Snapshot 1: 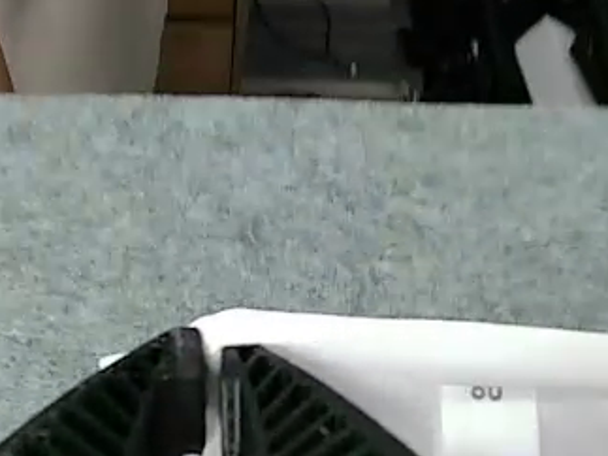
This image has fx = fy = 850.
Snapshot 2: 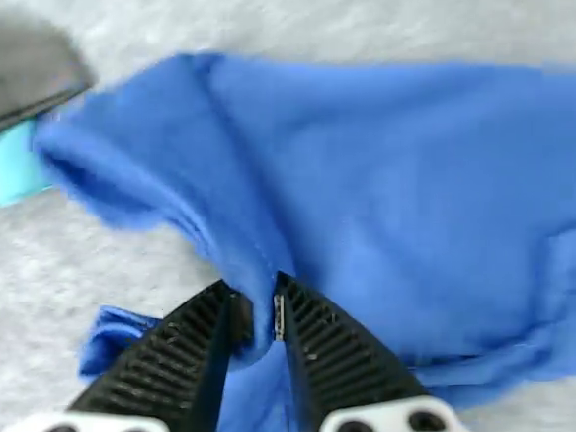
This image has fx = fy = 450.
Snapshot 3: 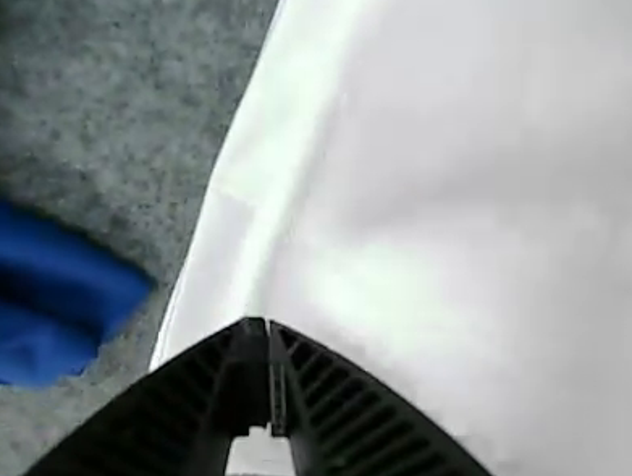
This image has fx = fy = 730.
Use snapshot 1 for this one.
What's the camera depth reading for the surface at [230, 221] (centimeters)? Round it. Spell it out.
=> thirty-two centimetres
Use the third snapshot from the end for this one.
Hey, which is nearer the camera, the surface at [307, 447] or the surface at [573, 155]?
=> the surface at [307, 447]
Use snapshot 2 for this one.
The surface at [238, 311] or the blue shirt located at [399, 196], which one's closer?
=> the surface at [238, 311]
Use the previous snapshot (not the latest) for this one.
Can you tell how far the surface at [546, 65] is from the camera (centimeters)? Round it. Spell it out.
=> nineteen centimetres
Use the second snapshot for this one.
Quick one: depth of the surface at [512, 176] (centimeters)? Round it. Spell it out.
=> seventeen centimetres
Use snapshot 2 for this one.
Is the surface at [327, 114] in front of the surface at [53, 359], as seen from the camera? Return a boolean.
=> true
